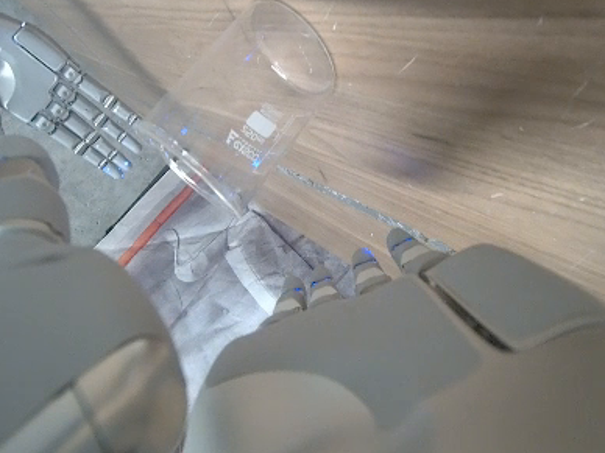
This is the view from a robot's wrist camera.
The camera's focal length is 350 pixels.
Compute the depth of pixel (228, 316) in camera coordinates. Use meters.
Around 0.69 meters
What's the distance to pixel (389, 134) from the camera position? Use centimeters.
Around 22 centimeters
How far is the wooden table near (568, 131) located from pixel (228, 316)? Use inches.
Around 25 inches
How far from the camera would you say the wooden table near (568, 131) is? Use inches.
Around 5 inches
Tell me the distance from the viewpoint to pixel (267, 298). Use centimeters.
Around 67 centimeters
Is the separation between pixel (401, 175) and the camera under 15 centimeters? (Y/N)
N
